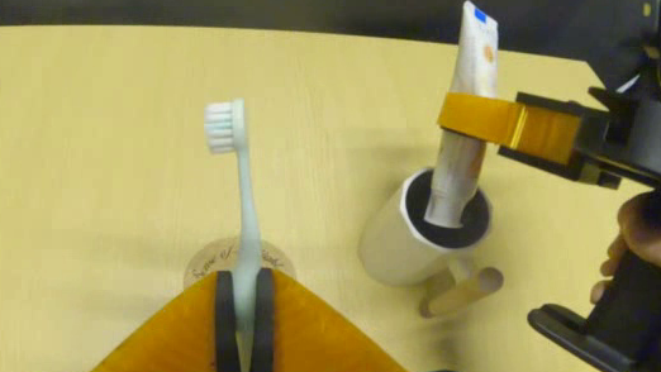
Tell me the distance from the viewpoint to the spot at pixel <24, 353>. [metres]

0.268 meters

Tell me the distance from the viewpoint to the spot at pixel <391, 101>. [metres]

0.588 meters

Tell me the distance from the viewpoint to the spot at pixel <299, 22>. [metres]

0.693 meters

